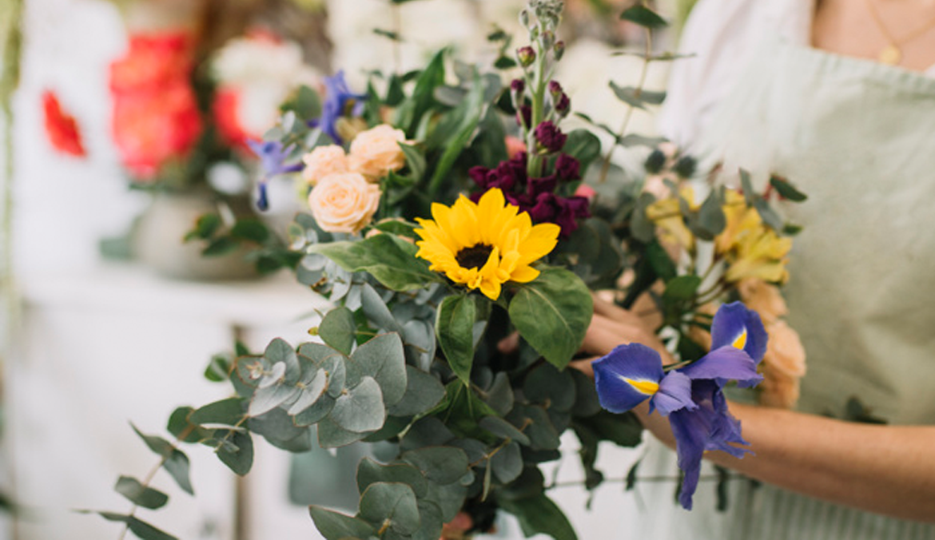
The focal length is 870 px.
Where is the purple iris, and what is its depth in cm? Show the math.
Location: (690, 387)
Endpoints: (615, 412), (765, 341)
Size in the image = √((765 - 615)² + (412 - 341)²) = 166 px
Real size ≈ 10.4 cm
Depth = focal length · real size / size in the image = 870 · 10.4 / 166 = 54.5 cm
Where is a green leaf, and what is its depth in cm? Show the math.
Location: (380, 260)
Endpoints: (309, 247), (439, 277)
Size in the image = √((439 - 309)² + (277 - 247)²) = 133 px
Real size ≈ 9.0 cm
Depth = focal length · real size / size in the image = 870 · 9.0 / 133 = 58.9 cm
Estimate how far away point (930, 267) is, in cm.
81.0
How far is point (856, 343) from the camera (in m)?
0.844
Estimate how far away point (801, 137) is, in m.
0.859
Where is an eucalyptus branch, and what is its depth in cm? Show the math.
Location: (630, 106)
Endpoints: (602, 181), (650, 32)
Size in the image = √((650 - 602)² + (181 - 32)²) = 157 px
Real size ≈ 13.0 cm
Depth = focal length · real size / size in the image = 870 · 13.0 / 157 = 72.0 cm
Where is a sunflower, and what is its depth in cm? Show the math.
Location: (484, 242)
Endpoints: (415, 231), (551, 248)
Size in the image = √((551 - 415)² + (248 - 231)²) = 137 px
Real size ≈ 8.8 cm
Depth = focal length · real size / size in the image = 870 · 8.8 / 137 = 55.9 cm
